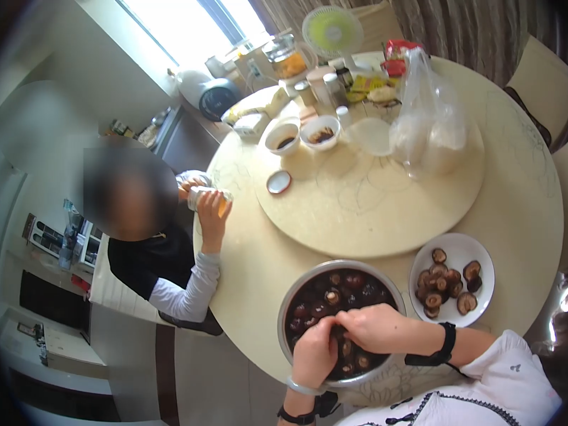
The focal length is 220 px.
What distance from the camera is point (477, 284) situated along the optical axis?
0.898 ft

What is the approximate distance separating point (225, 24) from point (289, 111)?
1.18 meters

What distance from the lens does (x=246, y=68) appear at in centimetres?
102.9

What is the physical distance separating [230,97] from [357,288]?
1080 mm

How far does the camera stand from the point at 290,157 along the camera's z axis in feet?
1.93

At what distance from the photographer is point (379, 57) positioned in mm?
689

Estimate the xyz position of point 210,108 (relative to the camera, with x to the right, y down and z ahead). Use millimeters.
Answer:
(-411, -582, 1067)

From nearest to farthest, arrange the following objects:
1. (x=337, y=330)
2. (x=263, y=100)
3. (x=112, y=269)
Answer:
(x=337, y=330) → (x=112, y=269) → (x=263, y=100)

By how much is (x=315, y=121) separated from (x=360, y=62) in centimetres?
45.4

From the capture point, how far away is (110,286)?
29.87 inches

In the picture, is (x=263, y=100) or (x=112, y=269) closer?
(x=112, y=269)

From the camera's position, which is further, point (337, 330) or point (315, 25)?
point (315, 25)

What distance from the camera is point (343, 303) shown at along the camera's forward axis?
13.98 inches

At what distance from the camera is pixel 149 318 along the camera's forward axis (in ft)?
2.73

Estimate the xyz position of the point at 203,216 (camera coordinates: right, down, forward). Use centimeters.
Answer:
(-20.6, 0.9, 53.4)

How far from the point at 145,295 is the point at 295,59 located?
1031 mm

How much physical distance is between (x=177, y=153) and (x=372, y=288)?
3.813 ft

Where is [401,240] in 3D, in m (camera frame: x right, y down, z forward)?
(0.230, 0.055, 0.381)

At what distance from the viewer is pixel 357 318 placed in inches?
11.65

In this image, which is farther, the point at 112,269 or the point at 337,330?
the point at 112,269

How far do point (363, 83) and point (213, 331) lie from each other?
3.587 ft

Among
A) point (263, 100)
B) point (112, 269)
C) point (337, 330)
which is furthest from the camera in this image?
point (263, 100)

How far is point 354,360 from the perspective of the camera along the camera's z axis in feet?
0.98
